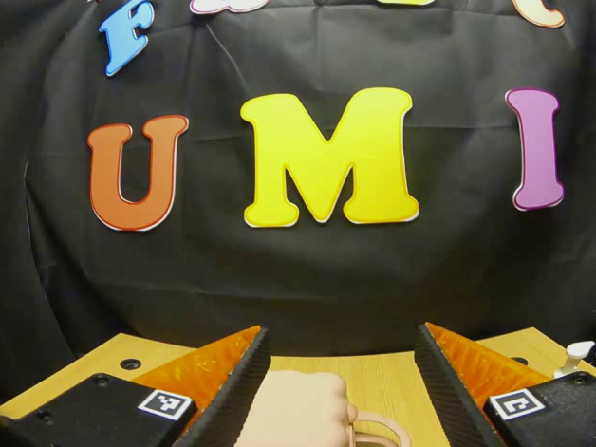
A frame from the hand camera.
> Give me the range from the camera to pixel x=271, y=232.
Approximately 558mm.
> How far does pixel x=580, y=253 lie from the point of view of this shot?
Approximately 463mm.
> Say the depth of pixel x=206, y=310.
Approximately 603mm.
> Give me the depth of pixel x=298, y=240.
Approximately 550mm.
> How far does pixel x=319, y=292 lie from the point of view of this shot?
Approximately 557mm.
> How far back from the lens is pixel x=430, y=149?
Approximately 505mm.
